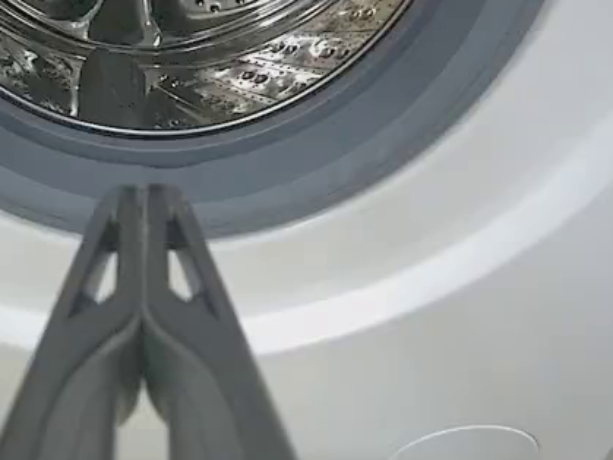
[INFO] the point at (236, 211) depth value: 15.3in
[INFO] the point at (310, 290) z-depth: 17.4in
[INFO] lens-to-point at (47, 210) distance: 14.5in
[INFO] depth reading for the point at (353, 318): 17.4in
